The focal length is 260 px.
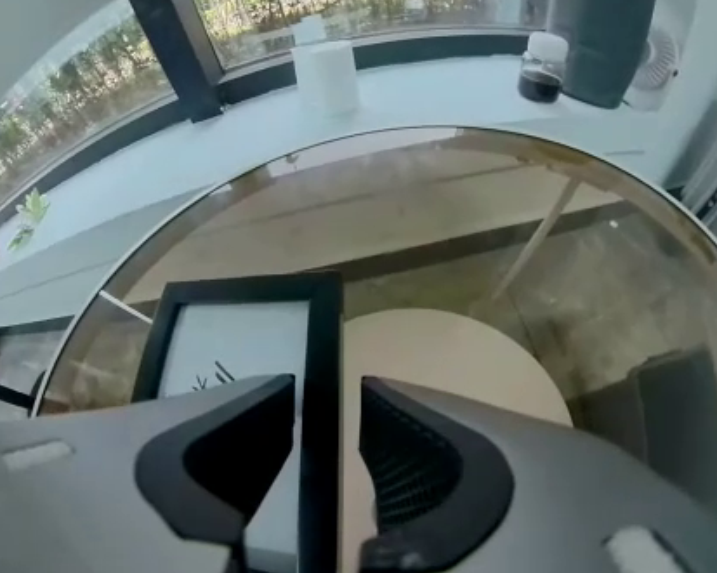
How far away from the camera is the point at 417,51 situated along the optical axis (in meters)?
0.41

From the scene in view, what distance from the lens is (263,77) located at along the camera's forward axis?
40.5cm

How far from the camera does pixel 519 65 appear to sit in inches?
15.68

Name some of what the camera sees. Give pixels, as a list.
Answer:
- dark appliance [599,19]

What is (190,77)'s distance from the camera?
0.33 meters

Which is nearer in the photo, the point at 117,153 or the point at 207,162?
the point at 207,162

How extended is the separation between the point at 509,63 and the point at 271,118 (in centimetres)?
51.8

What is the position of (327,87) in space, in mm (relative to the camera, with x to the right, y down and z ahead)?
(-38, -280, 304)

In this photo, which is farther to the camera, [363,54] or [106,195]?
[363,54]

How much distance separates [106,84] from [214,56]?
1.045 feet

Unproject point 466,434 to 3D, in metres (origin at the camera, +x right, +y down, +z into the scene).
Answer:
(0.031, 0.042, 0.069)

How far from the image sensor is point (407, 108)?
33.9 cm

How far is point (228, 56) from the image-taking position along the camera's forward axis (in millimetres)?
404

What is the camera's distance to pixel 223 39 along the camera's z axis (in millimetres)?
368

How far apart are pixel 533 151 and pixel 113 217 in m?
0.54

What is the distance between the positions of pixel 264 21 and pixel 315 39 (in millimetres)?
121

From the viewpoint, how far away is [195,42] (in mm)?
291

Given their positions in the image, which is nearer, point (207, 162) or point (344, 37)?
point (207, 162)
